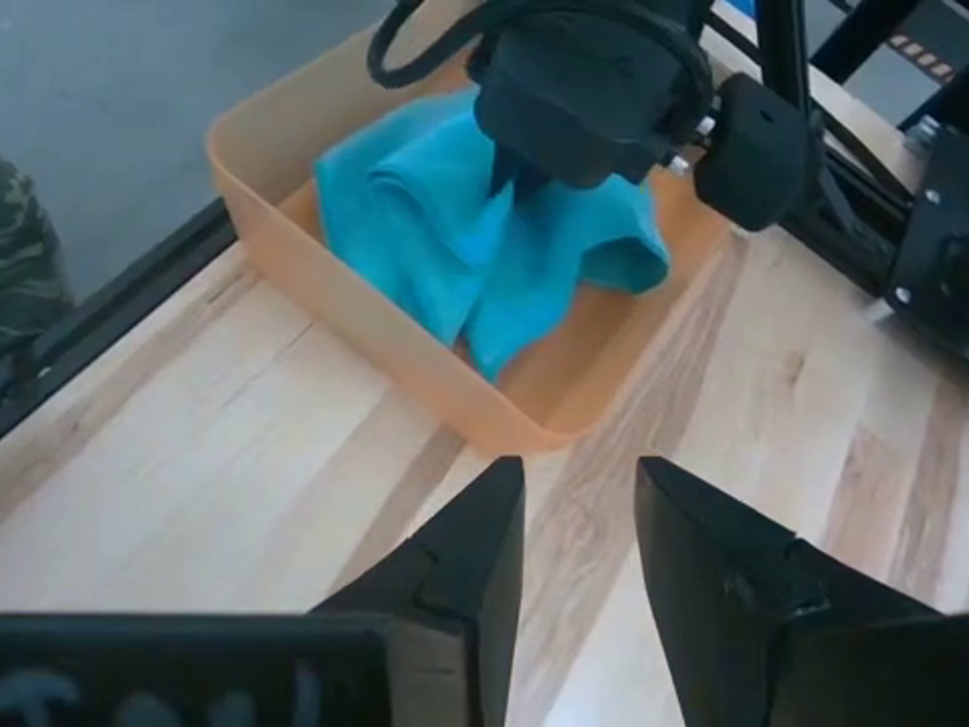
Q: Measure the gap from the fingertips to the tray @ column 374, row 332. Reply in plain English.
A: The tray @ column 374, row 332 sits 7 inches from the gripper's fingertips.
